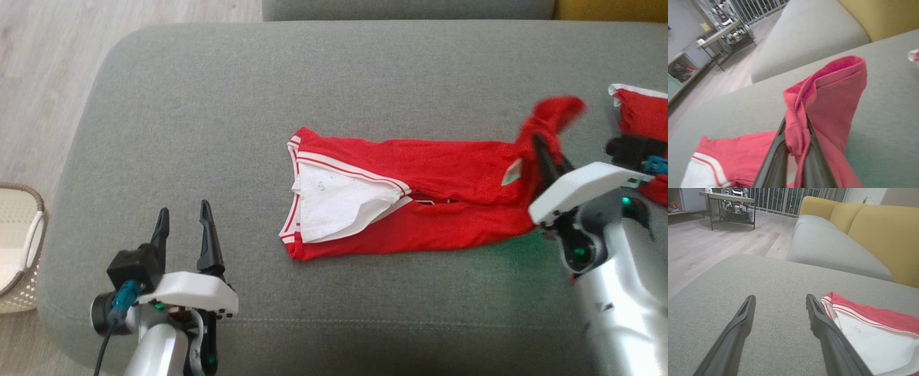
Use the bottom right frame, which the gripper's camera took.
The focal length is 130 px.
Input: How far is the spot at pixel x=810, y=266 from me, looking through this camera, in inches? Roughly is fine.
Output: The camera is 19 in from the spot at pixel x=810, y=266.
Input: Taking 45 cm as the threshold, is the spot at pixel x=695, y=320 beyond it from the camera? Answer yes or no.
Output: No
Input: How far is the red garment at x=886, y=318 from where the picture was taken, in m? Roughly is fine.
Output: Its depth is about 0.26 m.
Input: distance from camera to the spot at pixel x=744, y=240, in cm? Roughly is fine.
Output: It's about 165 cm away.
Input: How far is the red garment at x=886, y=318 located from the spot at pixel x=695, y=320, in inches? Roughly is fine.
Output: approx 14 in
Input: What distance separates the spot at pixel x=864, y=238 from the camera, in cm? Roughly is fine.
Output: I'd say 120 cm.
